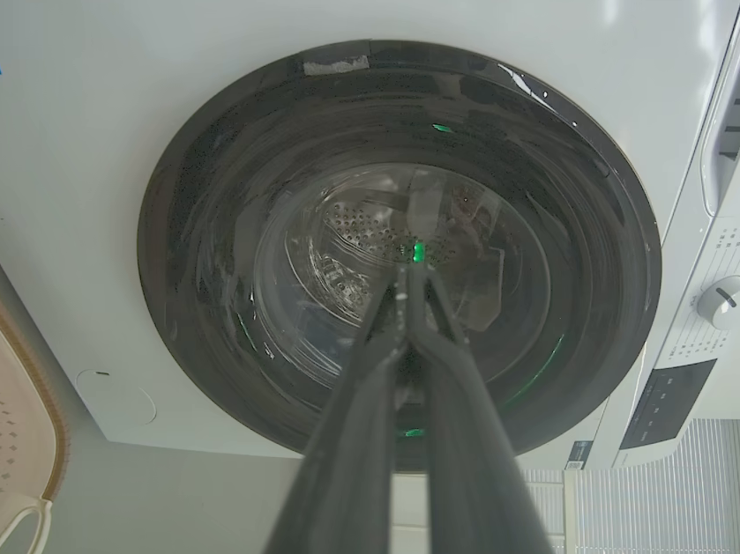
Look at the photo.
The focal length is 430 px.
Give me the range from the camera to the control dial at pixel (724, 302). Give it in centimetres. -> 42.9
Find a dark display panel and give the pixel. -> (668, 402)
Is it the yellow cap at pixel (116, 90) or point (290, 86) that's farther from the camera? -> not visible
